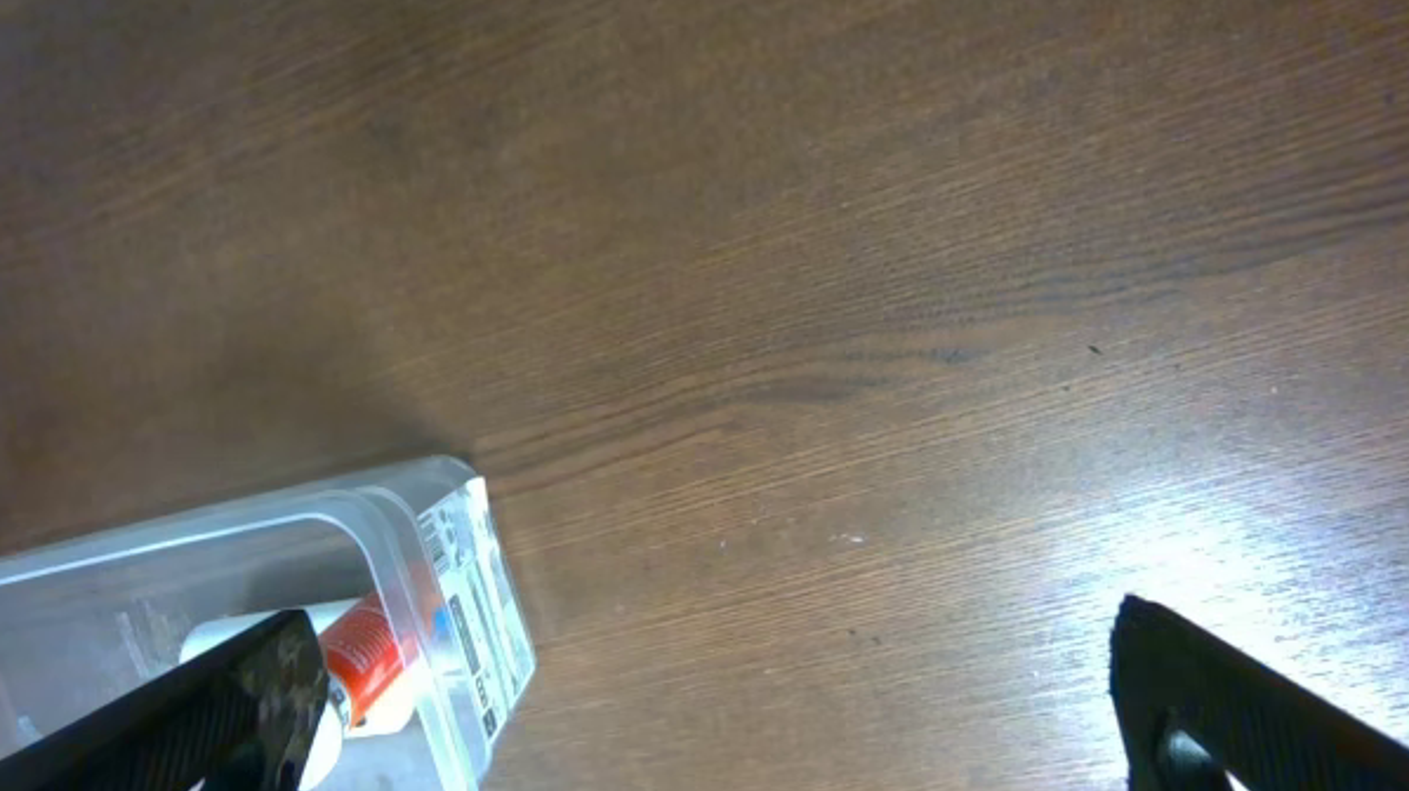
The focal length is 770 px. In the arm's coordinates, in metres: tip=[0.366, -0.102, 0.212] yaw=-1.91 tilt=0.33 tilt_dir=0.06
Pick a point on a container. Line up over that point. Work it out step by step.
Container: at (69, 615)
Going straight down, the gripper lands at: (762, 390)
Offset right in the picture ≈ -0.345 m
Offset up in the picture ≈ -0.125 m
Picture right, in the arm's axes = (cos(yaw), sin(yaw)) = (cos(-1.91), sin(-1.91)) = (-0.333, -0.943)
Picture up, in the arm's axes = (-sin(yaw), cos(yaw)) = (0.943, -0.333)
Move = offset right × picture right + offset up × picture up = -0.345 × (-0.333, -0.943) + (-0.125) × (0.943, -0.333) = (-0.003, 0.367) m
Goal = tip + move = (0.366, -0.102) + (-0.003, 0.367) = (0.363, 0.265) m
Distance to move = √((-0.003)² + 0.367²) = 0.367 m
Lined up already (within 0.02 m)? 0.367 ≥ 0.02, so no
